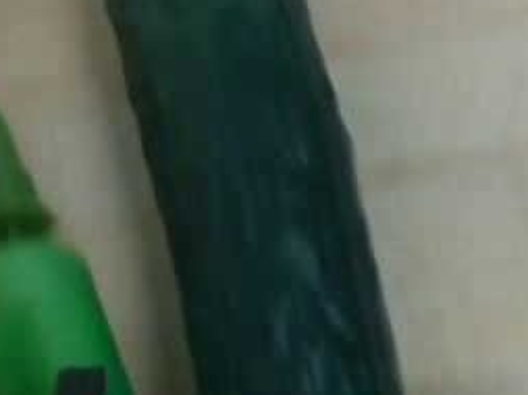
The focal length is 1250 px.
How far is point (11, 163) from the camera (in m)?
0.260
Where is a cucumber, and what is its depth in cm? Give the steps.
Pixel: (246, 142)
Edges: (167, 234), (356, 191)
Apparent size = sqrt((356 - 167)**2 + (234 - 191)**2) = 194 px
Real size ~ 3.3 cm
Depth = focal length * real size / apparent size = 1250 * 3.3 / 194 = 21.3 cm
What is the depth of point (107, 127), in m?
0.266
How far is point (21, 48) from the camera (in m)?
0.273
